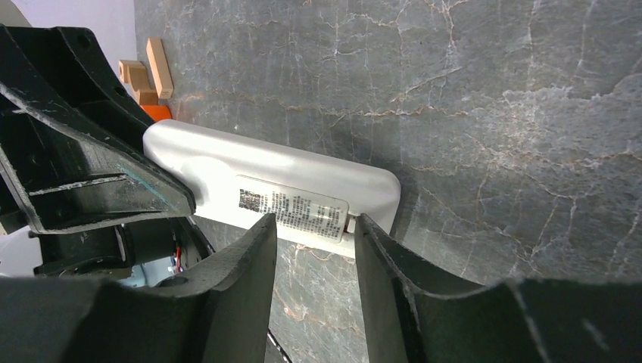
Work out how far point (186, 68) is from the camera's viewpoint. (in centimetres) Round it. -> 36
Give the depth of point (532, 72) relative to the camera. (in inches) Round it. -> 4
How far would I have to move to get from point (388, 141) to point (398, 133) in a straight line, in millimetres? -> 7
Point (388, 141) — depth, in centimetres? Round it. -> 16
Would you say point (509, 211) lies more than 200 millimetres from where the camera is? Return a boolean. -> false
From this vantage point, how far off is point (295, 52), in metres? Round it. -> 0.21
